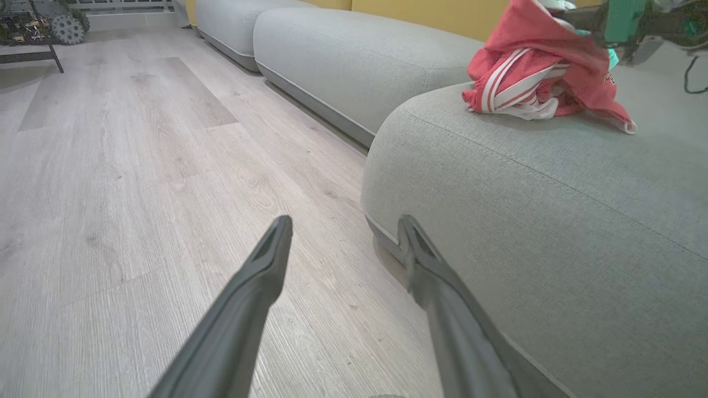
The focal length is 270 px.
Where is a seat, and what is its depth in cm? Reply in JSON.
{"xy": [553, 232], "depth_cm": 29.3}
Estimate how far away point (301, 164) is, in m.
0.890
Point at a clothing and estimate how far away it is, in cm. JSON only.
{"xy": [531, 78], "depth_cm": 32.7}
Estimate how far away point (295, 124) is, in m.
1.121
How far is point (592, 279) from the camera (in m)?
0.272
